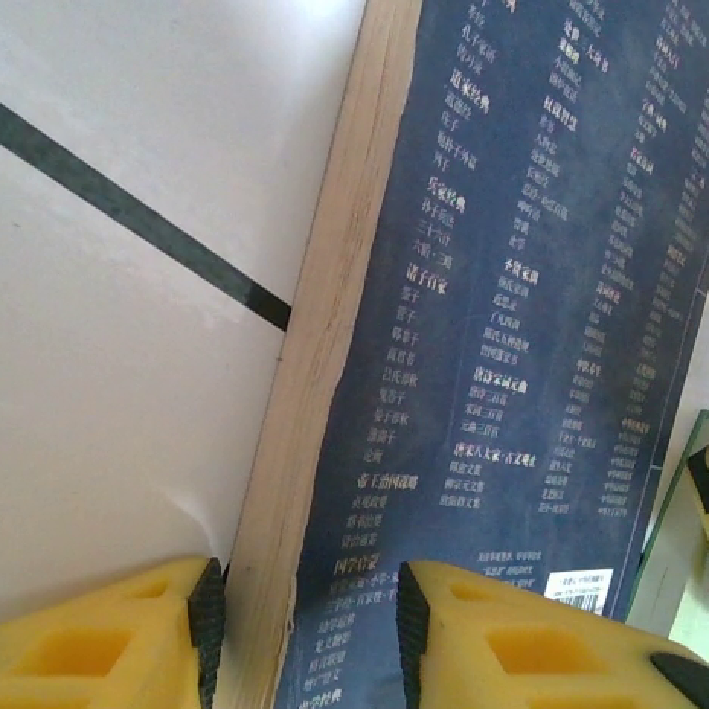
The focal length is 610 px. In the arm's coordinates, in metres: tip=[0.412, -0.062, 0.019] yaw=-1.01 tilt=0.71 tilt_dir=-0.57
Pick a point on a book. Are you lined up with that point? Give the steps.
Book: at (535, 160)
Spot straight below the gripper: (309, 589)
Offset right in the image ≈ 0.049 m
Offset up in the image ≈ 0.068 m
Image right, in the arm's axes = (cos(yaw), sin(yaw)) = (cos(-1.01), sin(-1.01)) = (0.532, -0.847)
Image up, in the arm's axes = (-sin(yaw), cos(yaw)) = (0.847, 0.532)
Move = offset right × image right + offset up × image up = 0.049 × (0.532, -0.847) + 0.068 × (0.847, 0.532) = (0.084, -0.005) m
New position = tip + move = (0.412, -0.062) + (0.084, -0.005) = (0.496, -0.067) m
Length of the move = √(0.084² + (-0.005)²) = 0.084 m
Lined up (within 0.02 m)? 0.084 ≥ 0.02, so no
